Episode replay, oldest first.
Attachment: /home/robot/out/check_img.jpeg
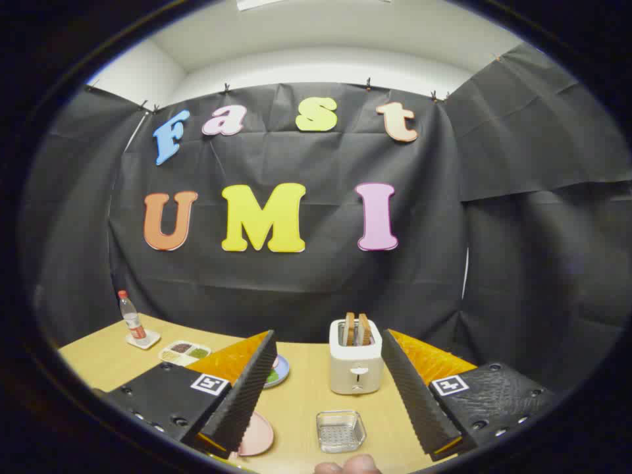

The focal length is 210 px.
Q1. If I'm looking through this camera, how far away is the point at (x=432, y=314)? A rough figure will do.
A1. 30 inches

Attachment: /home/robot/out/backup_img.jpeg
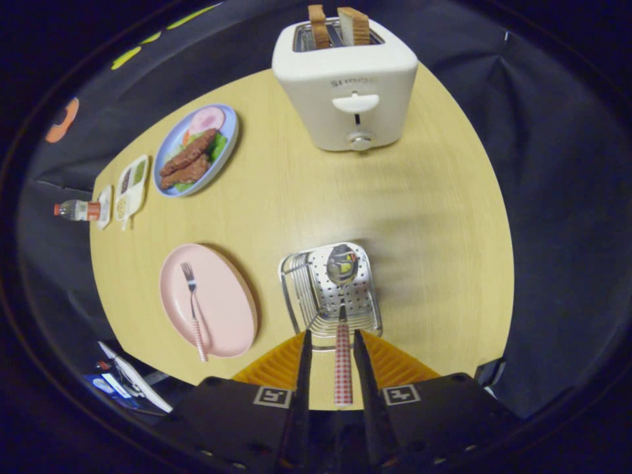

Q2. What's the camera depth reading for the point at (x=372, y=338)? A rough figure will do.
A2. 5 inches

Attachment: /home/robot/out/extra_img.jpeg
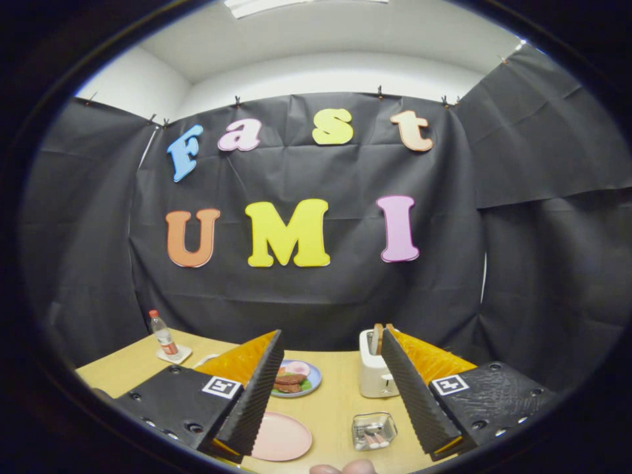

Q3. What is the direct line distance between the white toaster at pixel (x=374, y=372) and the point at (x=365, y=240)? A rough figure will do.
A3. 24 inches

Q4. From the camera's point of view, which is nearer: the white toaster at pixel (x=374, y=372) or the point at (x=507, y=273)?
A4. The white toaster at pixel (x=374, y=372)

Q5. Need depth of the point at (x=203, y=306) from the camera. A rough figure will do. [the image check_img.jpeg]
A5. 31 inches

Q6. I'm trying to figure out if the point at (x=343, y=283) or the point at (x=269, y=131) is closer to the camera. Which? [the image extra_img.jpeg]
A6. The point at (x=343, y=283)

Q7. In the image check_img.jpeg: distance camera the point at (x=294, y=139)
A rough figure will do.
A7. 35 inches

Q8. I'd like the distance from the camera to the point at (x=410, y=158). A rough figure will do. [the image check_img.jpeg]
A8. 34 inches

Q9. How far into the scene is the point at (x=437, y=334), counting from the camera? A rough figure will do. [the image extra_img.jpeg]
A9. 29 inches

